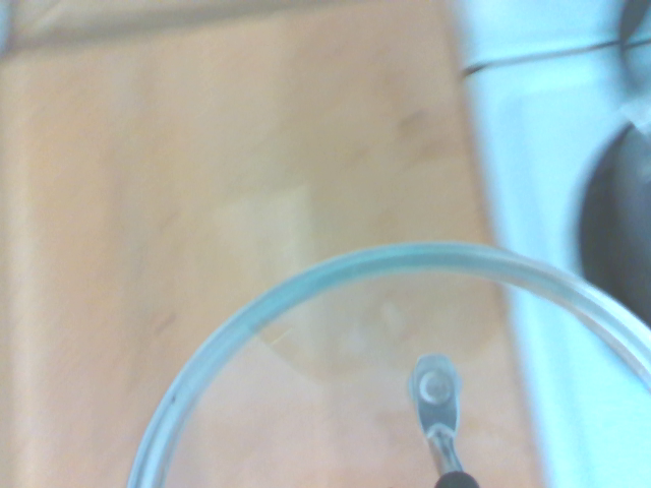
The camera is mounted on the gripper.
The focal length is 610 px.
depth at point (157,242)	35 cm
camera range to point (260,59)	37 cm
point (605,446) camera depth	31 cm
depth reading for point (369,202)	35 cm
